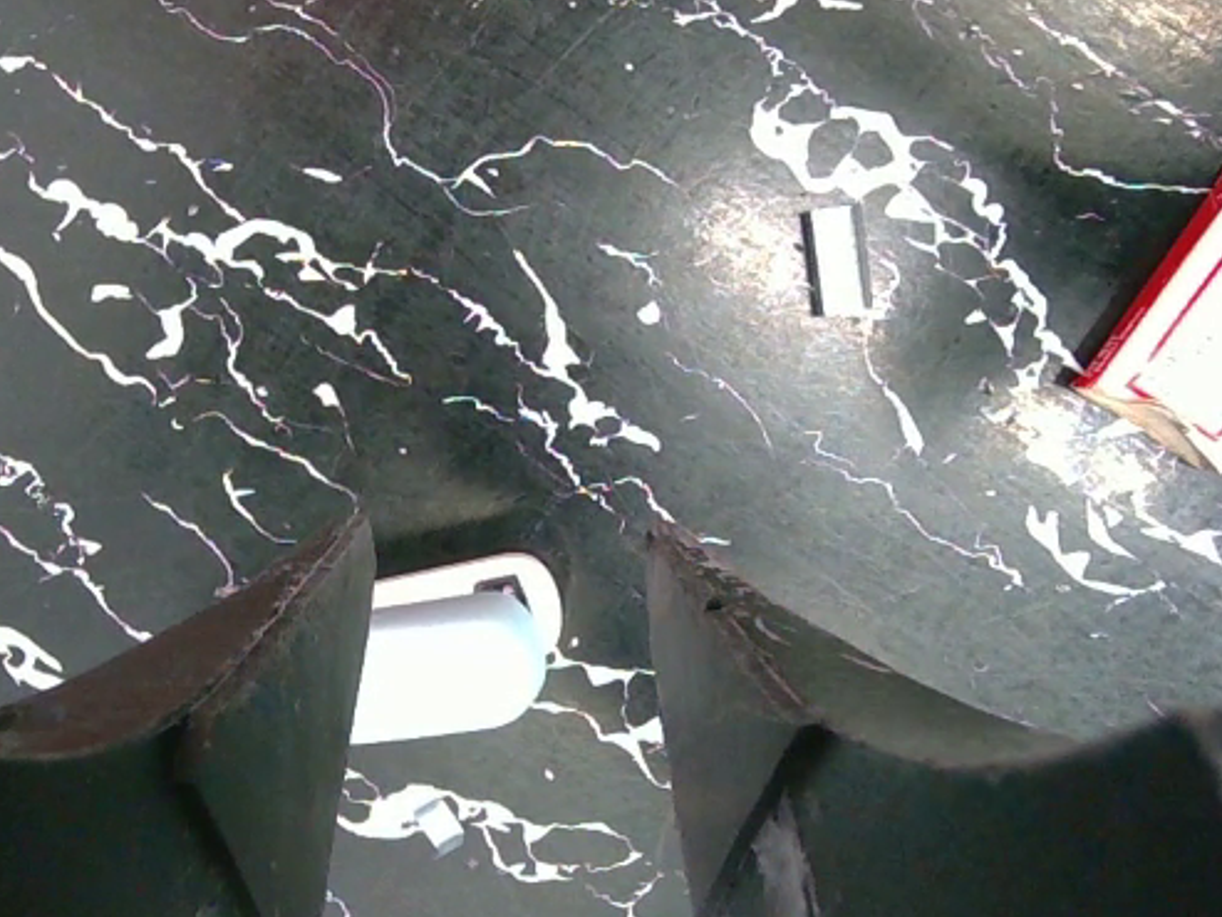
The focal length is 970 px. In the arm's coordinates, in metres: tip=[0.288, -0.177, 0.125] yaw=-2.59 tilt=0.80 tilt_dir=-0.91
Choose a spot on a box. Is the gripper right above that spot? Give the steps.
Box: at (1203, 358)
Going straight down, the gripper lands at: (551, 459)
Offset right in the image ≈ 0.160 m
Offset up in the image ≈ 0.031 m
Image right, in the arm's axes = (cos(yaw), sin(yaw)) = (cos(-2.59), sin(-2.59)) = (-0.852, -0.524)
Image up, in the arm's axes = (-sin(yaw), cos(yaw)) = (0.524, -0.852)
Move = offset right × image right + offset up × image up = 0.160 × (-0.852, -0.524) + 0.031 × (0.524, -0.852) = (-0.120, -0.110) m
New position = tip + move = (0.288, -0.177) + (-0.120, -0.110) = (0.168, -0.287) m
Length of the move = √((-0.120)² + (-0.110)²) = 0.163 m
Lined up (within 0.02 m)? 0.163 ≥ 0.02, so no
